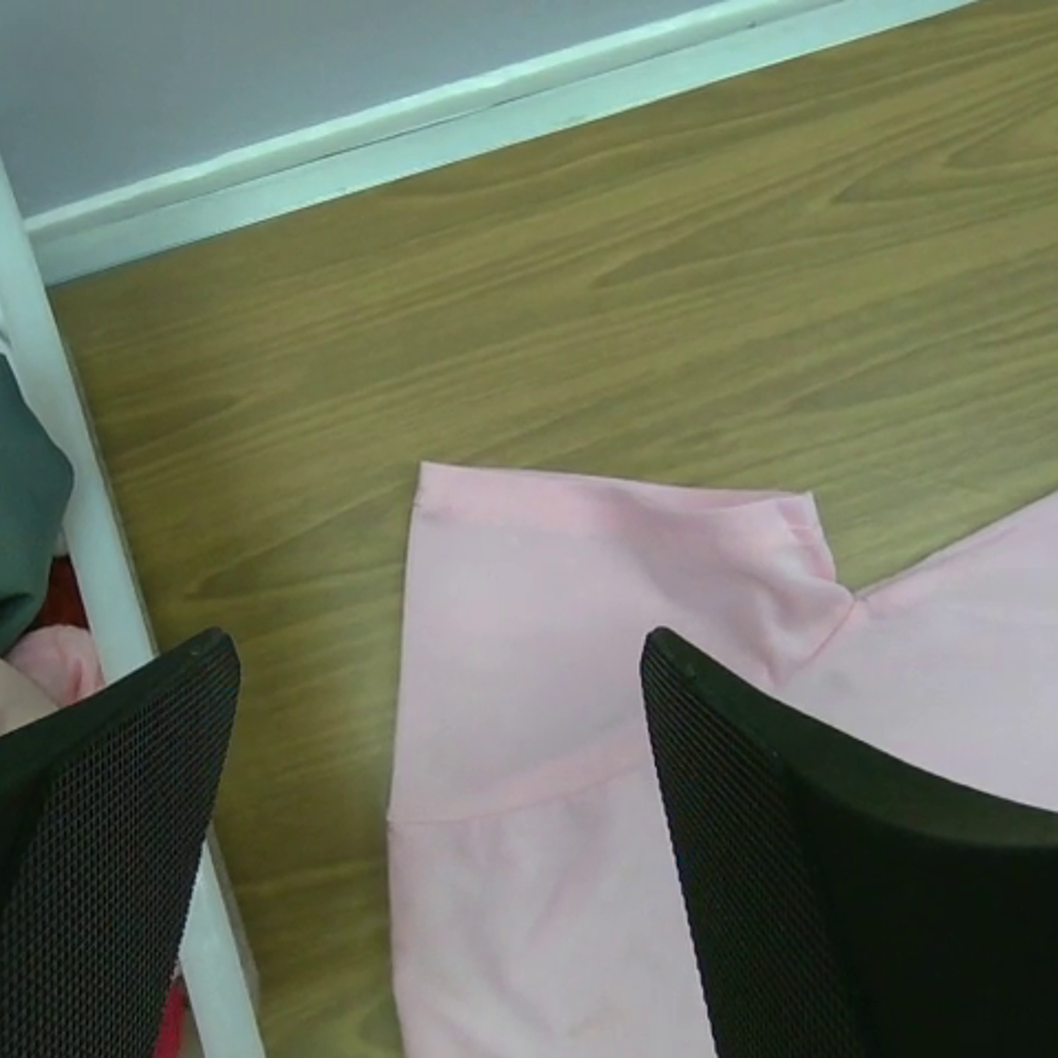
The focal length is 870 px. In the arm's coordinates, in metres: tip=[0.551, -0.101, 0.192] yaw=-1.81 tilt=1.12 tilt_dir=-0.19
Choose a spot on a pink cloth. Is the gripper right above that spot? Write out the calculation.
Pink cloth: pixel (1006, 666)
Spot straight below the gripper: (504, 702)
Offset right in the picture ≈ 0.174 m
Offset up in the picture ≈ 0.009 m
Picture right, in the arm's axes = (cos(yaw), sin(yaw)) = (cos(-1.81), sin(-1.81)) = (-0.237, -0.972)
Picture up, in the arm's axes = (-sin(yaw), cos(yaw)) = (0.972, -0.237)
Move = offset right · picture right + offset up · picture up = 0.174 · (-0.237, -0.972) + 0.009 · (0.972, -0.237) = (-0.032, -0.171) m
Goal = tip + move = (0.551, -0.101) + (-0.032, -0.171) = (0.519, -0.272) m
Length of the move = √((-0.032)² + (-0.171)²) = 0.174 m
Lined up (within 0.02 m)? 0.174 ≥ 0.02, so no
